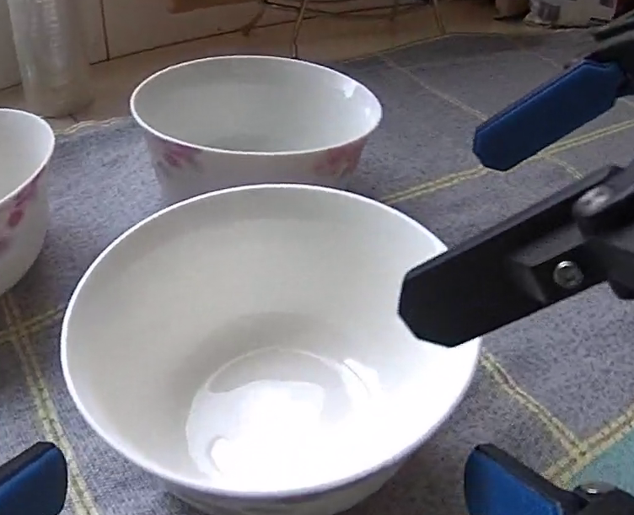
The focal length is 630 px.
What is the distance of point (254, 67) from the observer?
31.3 cm

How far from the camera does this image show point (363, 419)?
0.187 metres

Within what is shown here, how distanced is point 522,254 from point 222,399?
0.377 ft

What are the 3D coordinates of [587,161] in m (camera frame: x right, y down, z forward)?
(0.169, -0.061, 0.363)

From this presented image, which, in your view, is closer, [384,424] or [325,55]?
[384,424]

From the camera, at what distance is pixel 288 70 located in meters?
0.313

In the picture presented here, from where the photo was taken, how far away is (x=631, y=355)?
23.3 cm

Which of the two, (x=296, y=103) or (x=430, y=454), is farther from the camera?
(x=296, y=103)

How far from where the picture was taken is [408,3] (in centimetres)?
51.6

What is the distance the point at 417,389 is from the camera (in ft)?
0.584

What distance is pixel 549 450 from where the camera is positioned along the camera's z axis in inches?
7.72

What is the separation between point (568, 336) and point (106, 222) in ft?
0.693

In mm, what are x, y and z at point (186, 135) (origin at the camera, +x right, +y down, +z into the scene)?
(-63, -61, 301)

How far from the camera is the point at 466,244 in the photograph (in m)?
0.125

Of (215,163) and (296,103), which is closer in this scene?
(215,163)

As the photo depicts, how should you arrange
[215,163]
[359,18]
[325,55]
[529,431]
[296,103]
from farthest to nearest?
[359,18] > [325,55] > [296,103] > [215,163] > [529,431]

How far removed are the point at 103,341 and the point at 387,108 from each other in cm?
27.7

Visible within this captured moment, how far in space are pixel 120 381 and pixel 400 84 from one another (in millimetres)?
328

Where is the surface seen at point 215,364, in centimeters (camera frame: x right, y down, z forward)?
(-3.3, 3.5, 20.2)

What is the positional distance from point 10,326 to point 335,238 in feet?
0.439

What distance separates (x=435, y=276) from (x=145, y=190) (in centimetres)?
20.6

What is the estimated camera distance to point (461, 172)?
0.339 meters

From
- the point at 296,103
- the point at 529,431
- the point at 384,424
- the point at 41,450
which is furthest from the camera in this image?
the point at 296,103
